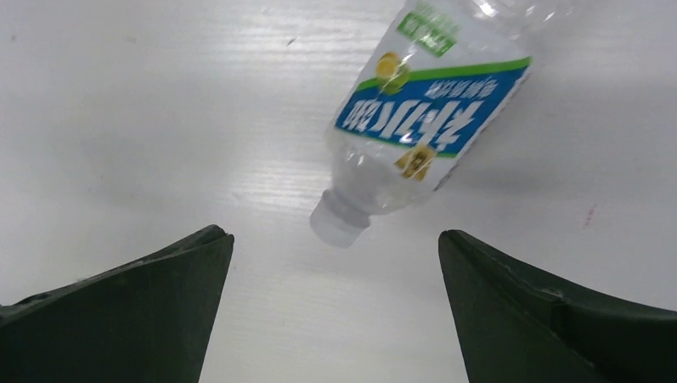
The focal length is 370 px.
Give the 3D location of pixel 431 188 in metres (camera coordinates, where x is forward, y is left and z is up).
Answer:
(0.170, -0.043, 0.002)

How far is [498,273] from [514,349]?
19 mm

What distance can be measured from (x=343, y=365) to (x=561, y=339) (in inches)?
9.39

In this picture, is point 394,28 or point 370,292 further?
point 370,292

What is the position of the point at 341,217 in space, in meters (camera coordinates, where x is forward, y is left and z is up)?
(0.247, -0.002, -0.018)

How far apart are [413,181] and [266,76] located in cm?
12.0

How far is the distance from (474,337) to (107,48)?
27.3 centimetres

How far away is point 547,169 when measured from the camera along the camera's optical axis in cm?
21.5

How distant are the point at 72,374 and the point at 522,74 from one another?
167 millimetres

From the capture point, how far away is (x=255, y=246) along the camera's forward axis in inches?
10.43

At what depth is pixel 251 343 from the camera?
29.1cm

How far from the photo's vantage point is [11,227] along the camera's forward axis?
0.984 feet

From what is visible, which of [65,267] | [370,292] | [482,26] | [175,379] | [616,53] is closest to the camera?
[175,379]

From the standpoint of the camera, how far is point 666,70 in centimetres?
19.1

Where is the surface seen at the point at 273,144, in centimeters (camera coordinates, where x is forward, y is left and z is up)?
(24.0, 4.2, 3.1)

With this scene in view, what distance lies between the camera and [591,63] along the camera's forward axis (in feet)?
0.643

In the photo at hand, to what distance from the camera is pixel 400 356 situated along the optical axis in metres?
0.270

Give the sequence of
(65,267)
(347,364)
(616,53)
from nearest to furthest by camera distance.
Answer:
(616,53)
(347,364)
(65,267)

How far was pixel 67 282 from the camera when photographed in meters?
0.307

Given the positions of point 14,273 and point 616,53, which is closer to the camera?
point 616,53

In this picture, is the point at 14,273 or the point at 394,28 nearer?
the point at 394,28

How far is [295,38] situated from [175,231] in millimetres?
164

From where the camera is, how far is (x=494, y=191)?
0.224m
